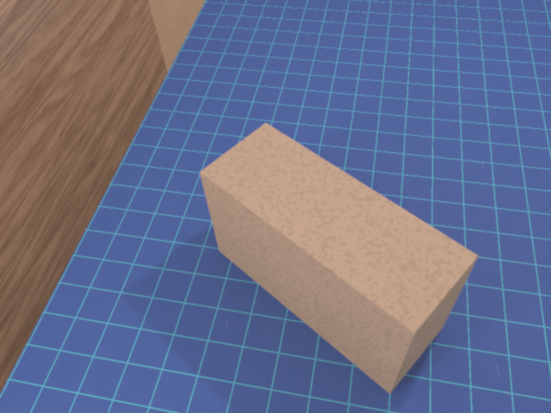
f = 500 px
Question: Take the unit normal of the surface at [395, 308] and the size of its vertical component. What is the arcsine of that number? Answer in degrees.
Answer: 90

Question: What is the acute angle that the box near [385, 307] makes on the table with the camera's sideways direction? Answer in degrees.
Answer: 44

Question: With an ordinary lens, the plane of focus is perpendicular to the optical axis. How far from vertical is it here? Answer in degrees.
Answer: 52

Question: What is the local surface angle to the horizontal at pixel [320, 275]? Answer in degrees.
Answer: 90

